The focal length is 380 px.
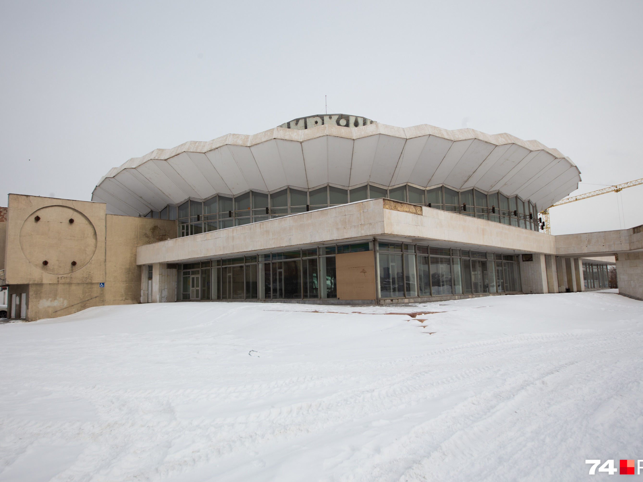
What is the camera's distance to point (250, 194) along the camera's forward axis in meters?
25.6

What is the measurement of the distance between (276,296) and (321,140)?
923 centimetres

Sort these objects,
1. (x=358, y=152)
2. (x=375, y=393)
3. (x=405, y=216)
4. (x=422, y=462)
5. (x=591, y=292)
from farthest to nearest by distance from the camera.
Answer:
1. (x=591, y=292)
2. (x=358, y=152)
3. (x=405, y=216)
4. (x=375, y=393)
5. (x=422, y=462)

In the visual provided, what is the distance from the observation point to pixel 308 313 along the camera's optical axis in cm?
1530

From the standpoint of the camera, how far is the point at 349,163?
22.4 meters

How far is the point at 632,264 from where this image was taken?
26128 mm

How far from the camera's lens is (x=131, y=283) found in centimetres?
2907

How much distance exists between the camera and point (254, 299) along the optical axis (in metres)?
23.5

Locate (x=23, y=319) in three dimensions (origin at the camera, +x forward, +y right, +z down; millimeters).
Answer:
(25287, -20067, 5250)

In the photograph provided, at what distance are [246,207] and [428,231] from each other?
505 inches

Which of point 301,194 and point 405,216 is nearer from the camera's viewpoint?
point 405,216

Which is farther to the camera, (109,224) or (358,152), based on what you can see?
(109,224)

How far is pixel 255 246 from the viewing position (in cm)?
2111

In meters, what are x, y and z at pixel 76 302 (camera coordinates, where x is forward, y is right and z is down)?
(26.16, -17.00, 4.27)

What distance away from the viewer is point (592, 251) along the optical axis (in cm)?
2670

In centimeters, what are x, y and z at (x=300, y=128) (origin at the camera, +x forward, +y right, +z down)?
(2896, -159, -853)

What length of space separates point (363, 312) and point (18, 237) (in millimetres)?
23583

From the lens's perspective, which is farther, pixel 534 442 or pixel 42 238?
pixel 42 238

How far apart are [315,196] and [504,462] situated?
21.2m

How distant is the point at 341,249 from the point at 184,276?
15.1 metres

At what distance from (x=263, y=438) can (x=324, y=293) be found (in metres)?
15.8

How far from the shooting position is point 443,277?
22.3m

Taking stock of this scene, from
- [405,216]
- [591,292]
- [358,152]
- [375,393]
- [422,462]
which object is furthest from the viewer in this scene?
[591,292]
